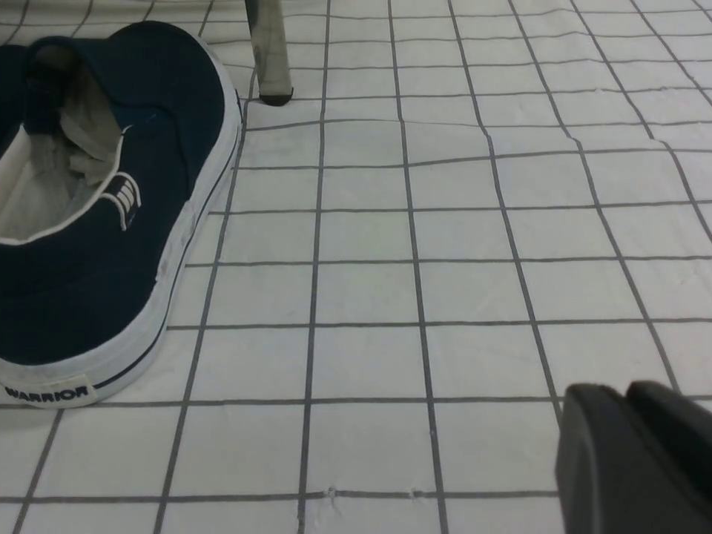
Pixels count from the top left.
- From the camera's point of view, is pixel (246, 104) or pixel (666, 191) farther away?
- pixel (246, 104)
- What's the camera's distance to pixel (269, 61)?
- roughly 41.3 centimetres
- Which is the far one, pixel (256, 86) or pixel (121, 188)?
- pixel (256, 86)
